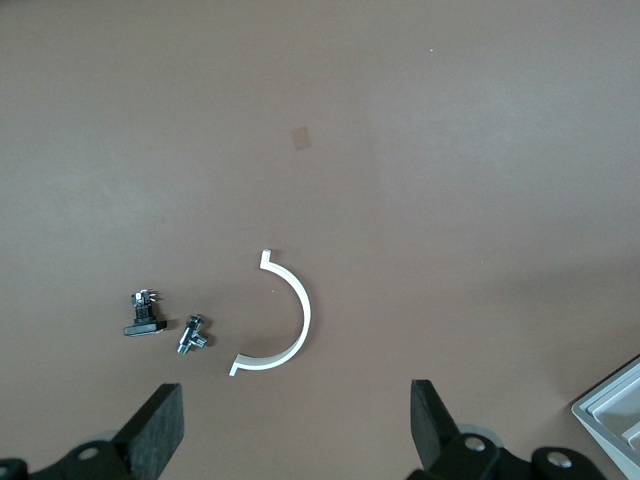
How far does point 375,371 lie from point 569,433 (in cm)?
30.5

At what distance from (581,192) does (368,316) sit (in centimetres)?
34.6

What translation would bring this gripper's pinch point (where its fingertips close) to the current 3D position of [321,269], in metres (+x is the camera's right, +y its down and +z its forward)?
(0.008, -0.026, 0.399)

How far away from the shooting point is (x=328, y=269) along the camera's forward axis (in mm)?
563

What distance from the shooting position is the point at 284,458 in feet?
1.959

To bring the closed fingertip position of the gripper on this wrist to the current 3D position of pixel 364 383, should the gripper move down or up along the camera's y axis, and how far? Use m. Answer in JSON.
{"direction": "down", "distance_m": 0.146}

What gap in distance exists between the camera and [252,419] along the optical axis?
59.2 cm

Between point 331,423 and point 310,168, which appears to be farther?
point 331,423

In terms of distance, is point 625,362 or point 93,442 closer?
point 93,442

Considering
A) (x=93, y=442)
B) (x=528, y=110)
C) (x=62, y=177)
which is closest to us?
(x=93, y=442)

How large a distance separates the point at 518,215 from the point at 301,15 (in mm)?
410

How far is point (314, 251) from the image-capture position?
0.561 m

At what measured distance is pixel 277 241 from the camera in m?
0.562

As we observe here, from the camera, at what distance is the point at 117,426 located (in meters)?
0.602

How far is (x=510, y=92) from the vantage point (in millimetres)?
527

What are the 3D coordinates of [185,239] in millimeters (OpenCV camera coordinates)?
(-202, -7, 567)

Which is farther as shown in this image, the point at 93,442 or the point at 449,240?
the point at 449,240

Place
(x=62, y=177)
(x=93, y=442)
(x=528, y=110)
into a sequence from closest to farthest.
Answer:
1. (x=93, y=442)
2. (x=528, y=110)
3. (x=62, y=177)

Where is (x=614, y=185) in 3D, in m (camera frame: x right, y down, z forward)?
(0.406, -0.082, 0.535)

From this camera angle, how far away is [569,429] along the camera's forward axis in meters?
0.574

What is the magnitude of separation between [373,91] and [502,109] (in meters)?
0.179

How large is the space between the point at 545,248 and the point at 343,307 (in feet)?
0.985

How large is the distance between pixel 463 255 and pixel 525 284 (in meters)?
0.100

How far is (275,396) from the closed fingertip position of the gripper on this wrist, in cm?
46.0

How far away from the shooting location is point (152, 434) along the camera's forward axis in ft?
0.406

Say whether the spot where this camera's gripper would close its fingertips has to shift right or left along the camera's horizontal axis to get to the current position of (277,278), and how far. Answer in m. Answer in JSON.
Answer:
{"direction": "left", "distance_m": 0.056}

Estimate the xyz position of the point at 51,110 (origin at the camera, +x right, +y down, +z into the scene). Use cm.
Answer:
(-39.2, -19.3, 55.5)
